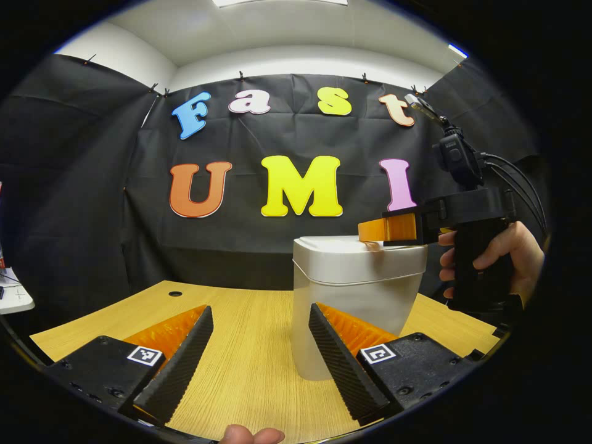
the point at (x=273, y=187) camera range (centimetres): 77.0
estimated depth of the point at (x=256, y=274) (centimetres): 71.7
the point at (x=179, y=222) depth estimate (centimetres): 71.3
the point at (x=164, y=103) camera range (centimetres): 74.7
dist the point at (x=318, y=100) to the point at (x=273, y=187) (centimetres): 58.3
estimated 3D distance, the point at (x=164, y=103) to the point at (x=256, y=274) (centimetres): 117.8
real distance the point at (x=131, y=316) to the point at (x=179, y=222) (centimetres): 48.5
